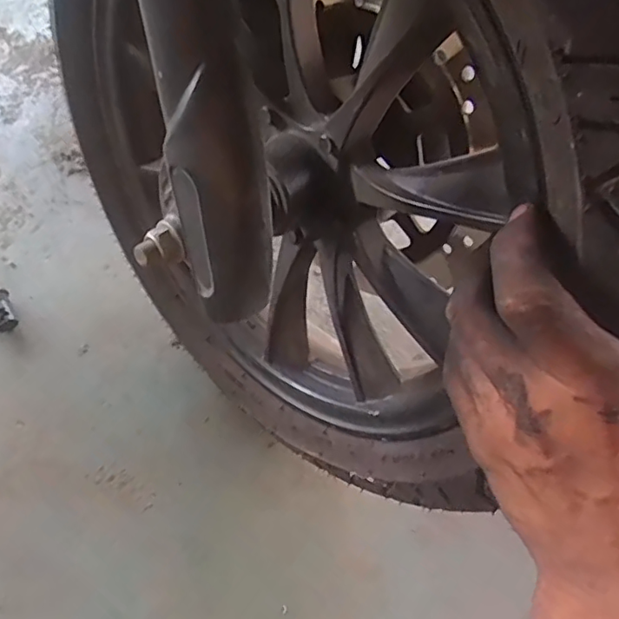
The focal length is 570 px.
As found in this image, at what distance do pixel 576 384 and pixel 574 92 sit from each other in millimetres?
90

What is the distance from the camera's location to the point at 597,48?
0.165 metres

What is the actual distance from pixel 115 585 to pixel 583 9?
468 mm

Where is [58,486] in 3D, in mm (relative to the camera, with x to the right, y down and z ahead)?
(-208, 147, 464)

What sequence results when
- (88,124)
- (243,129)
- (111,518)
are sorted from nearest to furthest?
(243,129) → (88,124) → (111,518)

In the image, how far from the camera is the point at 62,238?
583mm

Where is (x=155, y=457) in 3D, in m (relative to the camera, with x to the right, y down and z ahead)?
(-0.132, 0.127, 0.486)

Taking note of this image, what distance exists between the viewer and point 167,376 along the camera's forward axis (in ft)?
1.696

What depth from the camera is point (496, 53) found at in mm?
197

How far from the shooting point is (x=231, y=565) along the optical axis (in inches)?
17.78

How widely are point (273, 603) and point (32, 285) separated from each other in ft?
1.211

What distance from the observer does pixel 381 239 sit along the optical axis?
320 millimetres

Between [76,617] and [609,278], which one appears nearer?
[609,278]

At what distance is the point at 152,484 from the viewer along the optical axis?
47.5 cm

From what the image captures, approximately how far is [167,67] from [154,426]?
344 millimetres

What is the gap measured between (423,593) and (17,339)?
1.370 feet

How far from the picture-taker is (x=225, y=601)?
439 mm

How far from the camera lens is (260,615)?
1.432 ft

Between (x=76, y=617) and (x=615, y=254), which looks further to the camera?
(x=76, y=617)

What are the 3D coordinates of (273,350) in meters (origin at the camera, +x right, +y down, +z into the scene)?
(-0.027, 0.031, 0.425)

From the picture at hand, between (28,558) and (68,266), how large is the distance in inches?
10.76

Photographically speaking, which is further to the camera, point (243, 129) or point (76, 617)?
point (76, 617)

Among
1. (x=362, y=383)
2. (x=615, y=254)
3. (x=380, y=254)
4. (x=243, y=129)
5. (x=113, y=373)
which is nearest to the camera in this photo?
(x=615, y=254)
